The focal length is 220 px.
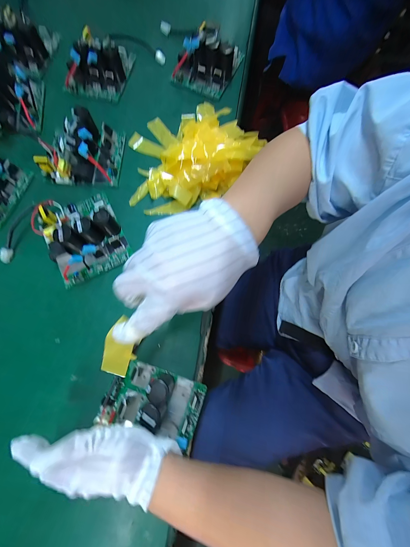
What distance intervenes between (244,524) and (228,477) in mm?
39

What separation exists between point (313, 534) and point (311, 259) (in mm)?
297

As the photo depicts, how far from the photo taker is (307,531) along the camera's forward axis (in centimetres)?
21.0

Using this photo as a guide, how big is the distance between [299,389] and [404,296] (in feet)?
0.902

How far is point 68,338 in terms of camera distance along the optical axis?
13.70 inches

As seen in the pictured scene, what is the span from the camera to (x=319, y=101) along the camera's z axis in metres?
0.233

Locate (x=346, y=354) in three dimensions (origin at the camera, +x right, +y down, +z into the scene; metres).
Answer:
(0.209, 0.119, 0.325)

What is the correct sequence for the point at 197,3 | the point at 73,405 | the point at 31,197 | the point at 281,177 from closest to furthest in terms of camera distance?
the point at 281,177, the point at 73,405, the point at 31,197, the point at 197,3

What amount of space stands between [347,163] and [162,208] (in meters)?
0.284

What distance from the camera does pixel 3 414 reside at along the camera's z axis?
1.082 ft

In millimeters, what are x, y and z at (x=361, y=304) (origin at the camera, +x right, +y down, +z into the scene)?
(177, 34, 248)

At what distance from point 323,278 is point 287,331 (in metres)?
0.166

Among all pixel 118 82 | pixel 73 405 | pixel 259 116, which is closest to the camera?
pixel 73 405

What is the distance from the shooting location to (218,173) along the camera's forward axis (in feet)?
1.190

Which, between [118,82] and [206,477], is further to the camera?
[118,82]

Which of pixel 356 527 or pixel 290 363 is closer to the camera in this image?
pixel 356 527

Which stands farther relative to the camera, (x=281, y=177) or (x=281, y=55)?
(x=281, y=55)

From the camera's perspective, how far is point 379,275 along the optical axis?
0.753ft

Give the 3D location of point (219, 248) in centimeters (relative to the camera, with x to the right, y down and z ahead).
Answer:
(1.1, -1.9, 17.2)

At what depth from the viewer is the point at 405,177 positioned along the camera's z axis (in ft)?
0.600

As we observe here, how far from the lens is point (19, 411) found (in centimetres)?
32.9

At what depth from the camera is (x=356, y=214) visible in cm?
22.9

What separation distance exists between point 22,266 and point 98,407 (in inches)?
11.41
